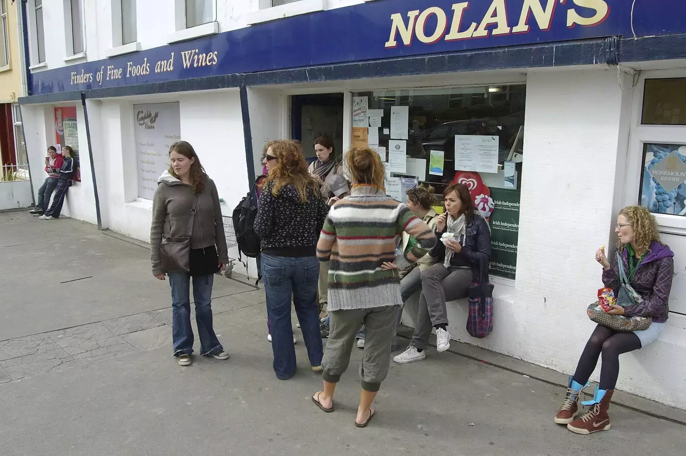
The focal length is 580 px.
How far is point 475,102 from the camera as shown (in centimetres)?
513

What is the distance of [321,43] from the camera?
231 inches

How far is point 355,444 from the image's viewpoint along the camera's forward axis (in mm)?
3451

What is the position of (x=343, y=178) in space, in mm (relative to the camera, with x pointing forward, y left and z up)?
(5256, -1, 448)

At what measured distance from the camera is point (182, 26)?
26.8 feet

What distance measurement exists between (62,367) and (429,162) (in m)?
3.60

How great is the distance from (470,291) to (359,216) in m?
1.63

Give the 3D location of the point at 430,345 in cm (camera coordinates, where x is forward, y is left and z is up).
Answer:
(506, -77, -103)

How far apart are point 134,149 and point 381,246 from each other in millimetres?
7859

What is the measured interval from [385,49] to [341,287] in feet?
8.66

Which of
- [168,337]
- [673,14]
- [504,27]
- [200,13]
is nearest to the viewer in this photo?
[673,14]

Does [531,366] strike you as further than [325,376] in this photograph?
Yes

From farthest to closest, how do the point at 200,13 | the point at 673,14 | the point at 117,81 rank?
the point at 117,81 > the point at 200,13 > the point at 673,14

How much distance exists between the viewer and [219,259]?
4676 millimetres

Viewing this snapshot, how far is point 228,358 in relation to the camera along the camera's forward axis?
15.5 ft

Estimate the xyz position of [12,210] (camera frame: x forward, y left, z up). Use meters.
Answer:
(13.07, 7.39, 0.39)

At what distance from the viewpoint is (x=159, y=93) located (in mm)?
8265

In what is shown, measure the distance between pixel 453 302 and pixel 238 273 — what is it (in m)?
3.42

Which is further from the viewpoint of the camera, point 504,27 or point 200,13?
point 200,13

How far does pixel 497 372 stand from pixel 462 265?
0.89m

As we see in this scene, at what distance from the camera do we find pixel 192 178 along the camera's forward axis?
4465 millimetres

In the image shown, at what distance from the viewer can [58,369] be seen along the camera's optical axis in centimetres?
453
